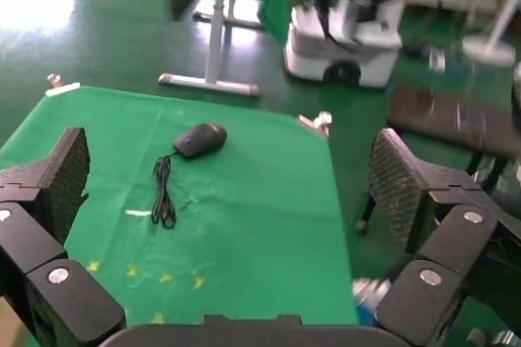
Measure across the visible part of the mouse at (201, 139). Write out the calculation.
Real size ≈ 7.7 cm
Opposite edges: (178, 152), (223, 129)
Size in pixels = √((223 − 178)² + (152 − 129)²) = 51 px
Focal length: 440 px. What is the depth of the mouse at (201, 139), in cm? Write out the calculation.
Depth = focal length × real size / size in pixels = 440 × 7.7 / 51 = 66.4 cm
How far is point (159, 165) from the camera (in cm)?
63.9
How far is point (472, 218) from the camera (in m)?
0.103
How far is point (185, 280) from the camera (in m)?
0.508
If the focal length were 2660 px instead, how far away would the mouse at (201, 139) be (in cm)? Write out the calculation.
Depth = focal length × real size / size in pixels = 2660 × 7.7 / 51 = 401.6 cm
